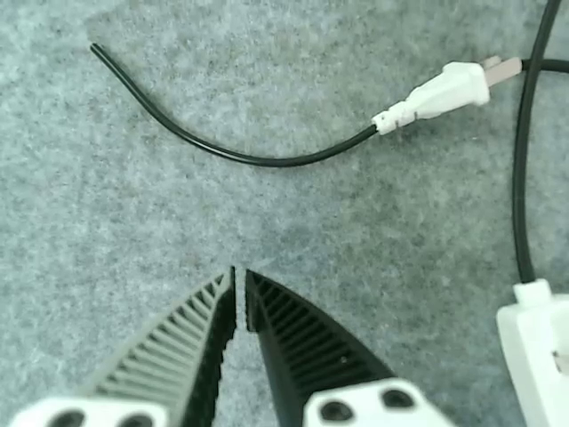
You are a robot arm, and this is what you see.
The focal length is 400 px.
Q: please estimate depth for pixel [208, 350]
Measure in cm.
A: Depth: 8.7 centimeters.
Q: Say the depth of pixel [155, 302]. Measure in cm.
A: The depth is 12.8 centimeters.
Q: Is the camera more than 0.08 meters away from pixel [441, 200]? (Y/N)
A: Y.
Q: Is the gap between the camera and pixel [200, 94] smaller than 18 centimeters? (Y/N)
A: Y.
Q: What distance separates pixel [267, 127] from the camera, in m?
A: Pixel [267, 127] sits about 0.128 meters away.
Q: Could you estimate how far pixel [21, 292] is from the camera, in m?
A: That's 0.130 meters.
